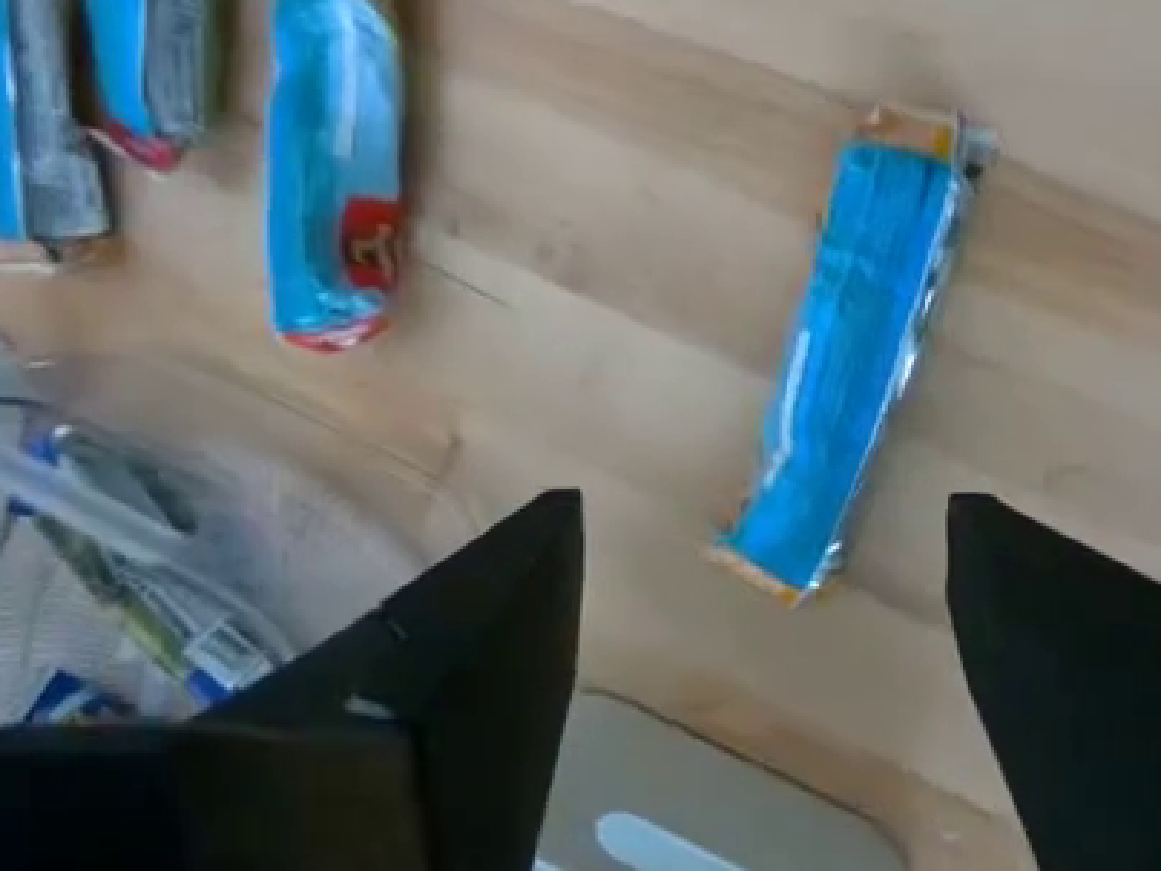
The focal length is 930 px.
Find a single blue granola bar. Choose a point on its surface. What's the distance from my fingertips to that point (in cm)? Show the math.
Where the fingertips would meet: at (766, 531), depth: about 11.0 cm
Single blue granola bar: at (860, 346), depth: about 23.3 cm
Ahead = object depth - fingertip depth = 23.3 - 11.0 = 12.3 cm
Right of the fingertips: about 3.5 cm
Down from the fingertips: about -2.5 cm
Distance = sqrt(ahead^2 + right^2 + down^2) = sqrt(12.3^2 + 3.5^2 + (-2.5)^2) = 13.0 cm
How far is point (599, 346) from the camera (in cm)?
26.7
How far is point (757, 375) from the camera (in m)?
0.259
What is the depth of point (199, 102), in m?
0.267
